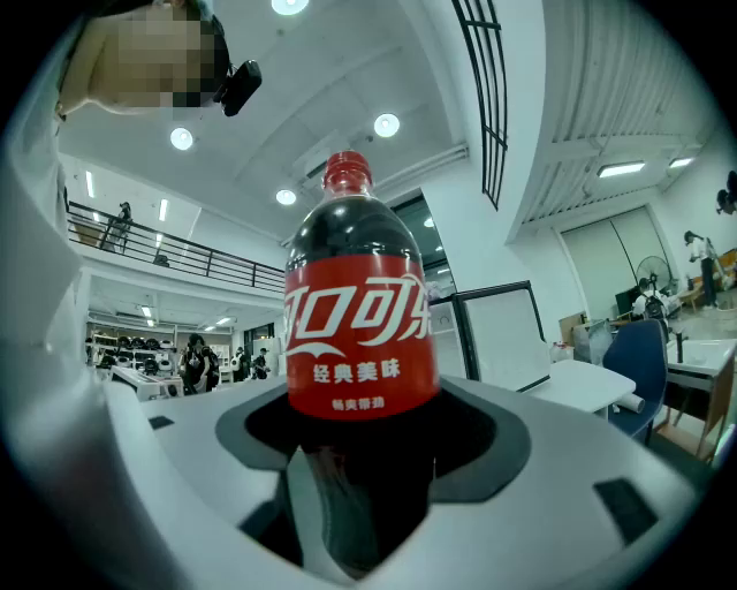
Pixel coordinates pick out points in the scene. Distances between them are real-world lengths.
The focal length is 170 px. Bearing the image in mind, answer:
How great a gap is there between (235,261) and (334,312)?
538.1 cm

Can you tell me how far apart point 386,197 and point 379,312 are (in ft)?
16.43

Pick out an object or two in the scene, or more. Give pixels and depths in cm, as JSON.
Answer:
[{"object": "cola bottle", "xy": [351, 249], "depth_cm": 7.2}, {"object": "red label", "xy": [358, 347], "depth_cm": 6.5}]

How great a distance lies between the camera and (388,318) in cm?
7.0

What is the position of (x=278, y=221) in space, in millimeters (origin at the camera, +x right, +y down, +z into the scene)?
(-2920, -2227, 5019)

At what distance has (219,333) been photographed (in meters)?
5.60

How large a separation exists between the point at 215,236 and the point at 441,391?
18.106 ft

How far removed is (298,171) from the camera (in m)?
3.68

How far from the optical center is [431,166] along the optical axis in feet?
11.67

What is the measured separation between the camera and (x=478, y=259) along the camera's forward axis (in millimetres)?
3071

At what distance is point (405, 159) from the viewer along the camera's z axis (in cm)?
380.7

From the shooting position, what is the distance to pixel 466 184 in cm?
324.4

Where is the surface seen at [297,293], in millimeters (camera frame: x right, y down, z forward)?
(-32, 1, 74)

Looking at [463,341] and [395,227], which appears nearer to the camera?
[395,227]

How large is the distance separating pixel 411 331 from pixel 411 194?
4.92m

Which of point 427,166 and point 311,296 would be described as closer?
point 311,296

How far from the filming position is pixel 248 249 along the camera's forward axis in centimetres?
436.2

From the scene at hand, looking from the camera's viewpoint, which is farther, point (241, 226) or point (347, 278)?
point (241, 226)
